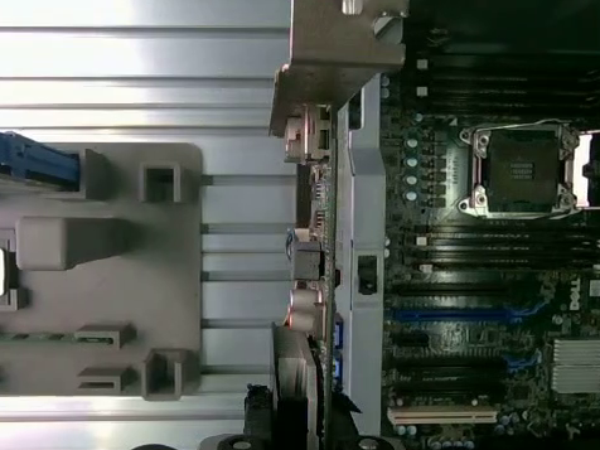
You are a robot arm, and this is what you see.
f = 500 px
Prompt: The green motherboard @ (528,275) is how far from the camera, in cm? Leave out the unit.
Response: 40.9

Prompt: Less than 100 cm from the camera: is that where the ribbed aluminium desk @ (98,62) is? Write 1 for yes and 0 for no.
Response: 1

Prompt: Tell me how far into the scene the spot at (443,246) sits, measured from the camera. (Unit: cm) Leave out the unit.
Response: 40.2

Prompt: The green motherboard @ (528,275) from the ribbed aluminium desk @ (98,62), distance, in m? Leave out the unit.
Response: 0.390

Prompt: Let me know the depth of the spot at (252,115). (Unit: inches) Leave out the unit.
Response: 16.2

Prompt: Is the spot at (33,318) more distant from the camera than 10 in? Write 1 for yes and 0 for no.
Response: 1

